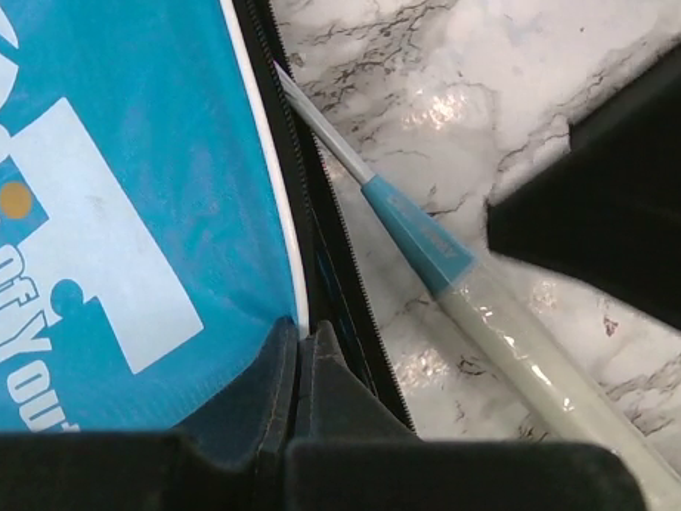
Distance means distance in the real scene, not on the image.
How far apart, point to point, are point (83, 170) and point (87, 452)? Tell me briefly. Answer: The estimated distance from point (87, 452) to point (83, 170) is 0.16 m.
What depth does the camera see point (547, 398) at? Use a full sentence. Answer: Relative to the camera, point (547, 398) sits at a depth of 0.21 m.
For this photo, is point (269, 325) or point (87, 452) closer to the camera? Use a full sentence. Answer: Between point (269, 325) and point (87, 452), the one more in the foreground is point (87, 452).
